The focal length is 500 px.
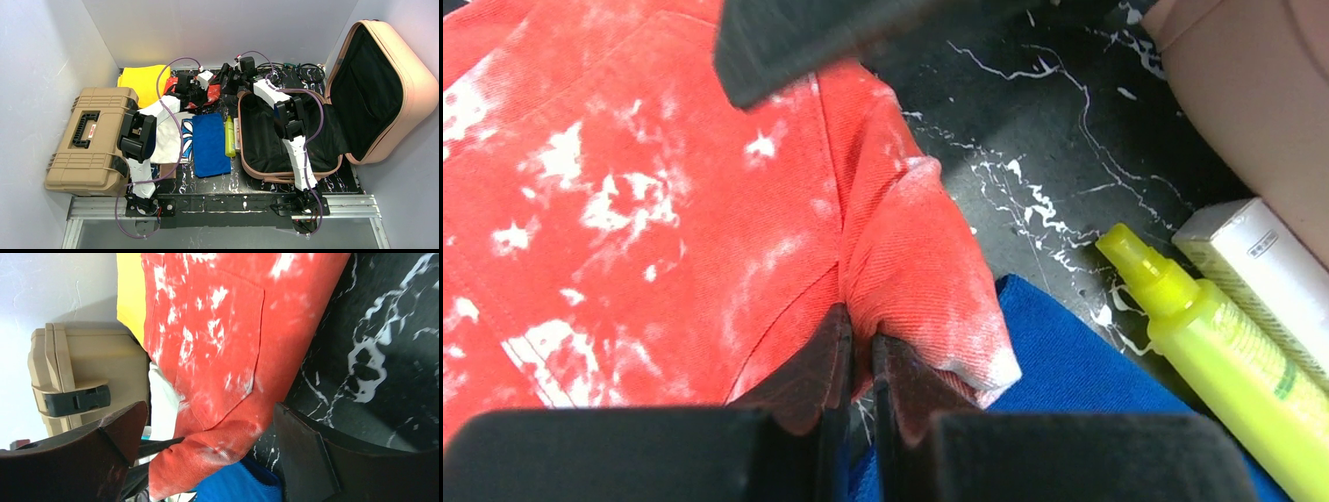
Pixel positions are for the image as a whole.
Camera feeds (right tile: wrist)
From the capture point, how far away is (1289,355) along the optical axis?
21.3 centimetres

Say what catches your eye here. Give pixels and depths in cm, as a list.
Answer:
- red garment (618,186): 18.6 cm

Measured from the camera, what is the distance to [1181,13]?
198mm

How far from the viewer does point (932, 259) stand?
4.81 inches

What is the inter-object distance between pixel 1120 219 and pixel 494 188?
268 millimetres

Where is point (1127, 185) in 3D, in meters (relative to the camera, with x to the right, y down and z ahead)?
(0.115, -0.031, 0.242)

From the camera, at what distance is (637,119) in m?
0.189

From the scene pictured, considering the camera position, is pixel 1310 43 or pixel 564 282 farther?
pixel 564 282

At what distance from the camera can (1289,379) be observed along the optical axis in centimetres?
20.2

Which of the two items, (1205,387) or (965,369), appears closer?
(965,369)

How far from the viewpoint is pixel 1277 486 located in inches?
8.57

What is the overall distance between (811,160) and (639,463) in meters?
0.148

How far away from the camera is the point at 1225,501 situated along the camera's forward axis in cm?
3.1

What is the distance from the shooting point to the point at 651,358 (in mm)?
174

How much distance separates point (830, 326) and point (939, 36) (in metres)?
0.116

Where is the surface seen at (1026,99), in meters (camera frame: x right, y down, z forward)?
(0.067, -0.072, 0.242)

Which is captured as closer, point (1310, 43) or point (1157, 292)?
point (1310, 43)

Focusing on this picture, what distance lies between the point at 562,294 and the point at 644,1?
11.8 centimetres
